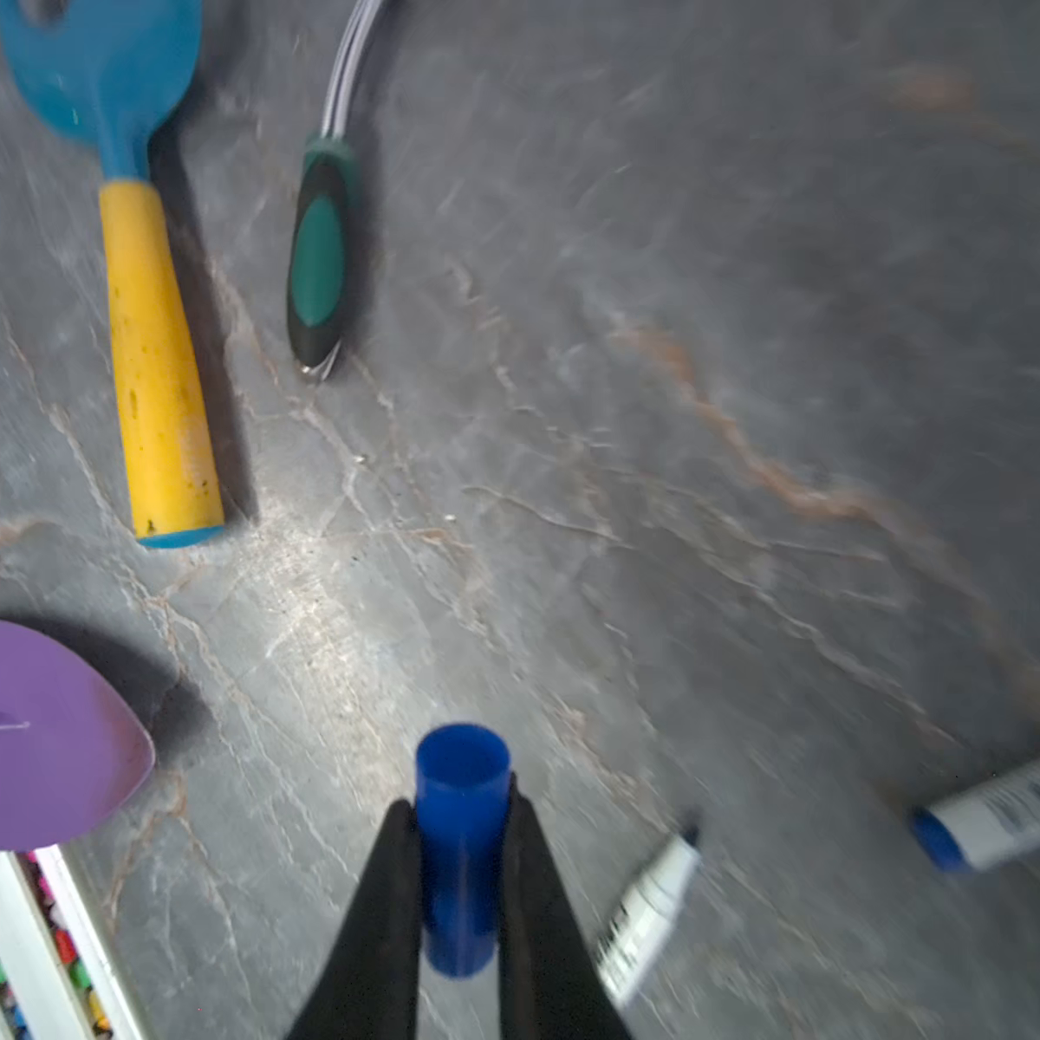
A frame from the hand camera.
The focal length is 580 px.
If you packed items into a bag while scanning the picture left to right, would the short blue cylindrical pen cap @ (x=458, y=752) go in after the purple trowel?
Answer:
yes
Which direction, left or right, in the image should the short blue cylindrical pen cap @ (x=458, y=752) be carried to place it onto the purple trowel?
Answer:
left
